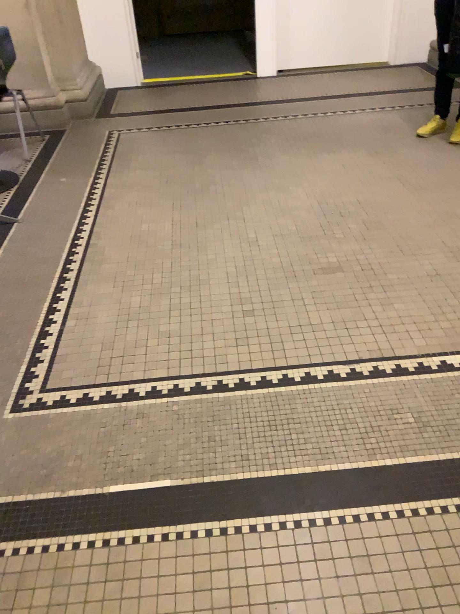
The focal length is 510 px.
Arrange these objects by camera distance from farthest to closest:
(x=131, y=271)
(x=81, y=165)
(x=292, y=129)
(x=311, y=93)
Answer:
(x=311, y=93), (x=292, y=129), (x=81, y=165), (x=131, y=271)

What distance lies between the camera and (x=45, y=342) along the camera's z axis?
6.59 feet

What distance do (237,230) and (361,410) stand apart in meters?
1.30

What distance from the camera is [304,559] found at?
1.27 metres

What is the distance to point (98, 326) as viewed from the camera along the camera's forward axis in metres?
2.08

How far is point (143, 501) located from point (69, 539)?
0.21m

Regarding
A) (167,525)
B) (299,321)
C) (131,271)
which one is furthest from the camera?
(131,271)

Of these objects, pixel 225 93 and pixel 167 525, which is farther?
pixel 225 93

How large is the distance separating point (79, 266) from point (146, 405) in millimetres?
1018

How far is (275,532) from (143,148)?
308cm

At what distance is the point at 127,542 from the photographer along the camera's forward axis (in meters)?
1.32

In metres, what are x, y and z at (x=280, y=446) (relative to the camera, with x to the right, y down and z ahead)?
(0.16, 0.45, 1.55)

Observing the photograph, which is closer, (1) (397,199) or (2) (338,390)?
(2) (338,390)

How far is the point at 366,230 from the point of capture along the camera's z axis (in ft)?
8.46

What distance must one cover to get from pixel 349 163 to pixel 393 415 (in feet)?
6.95

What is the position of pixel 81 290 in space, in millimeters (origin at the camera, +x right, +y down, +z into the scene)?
(-670, -46, 2303)

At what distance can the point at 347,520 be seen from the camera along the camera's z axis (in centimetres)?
133

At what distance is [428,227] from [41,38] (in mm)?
3363

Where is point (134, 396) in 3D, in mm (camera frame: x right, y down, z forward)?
(-329, 331, 1761)

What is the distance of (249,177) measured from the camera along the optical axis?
10.5ft

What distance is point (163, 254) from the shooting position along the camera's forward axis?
2.51 metres

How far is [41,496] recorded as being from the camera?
1.46m

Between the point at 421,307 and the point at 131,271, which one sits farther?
the point at 131,271
